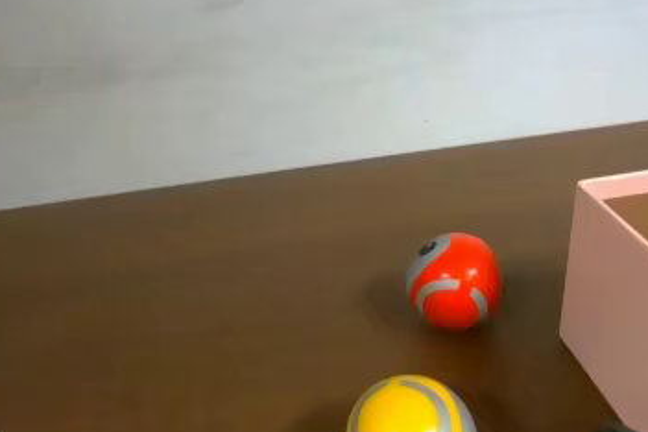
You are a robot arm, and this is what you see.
Q1. Does the width of the red ball at pixel (453, 279) exceed 7cm? Answer yes or no.
A1. no

Q2. vertically in the picture, does the red ball at pixel (453, 279) go down or up to reach the yellow ball at pixel (410, 423)?
A2. down

Q3. Right or left? Which way must the red ball at pixel (453, 279) be moved for it to appear horizontally centred in the photo?
A3. left

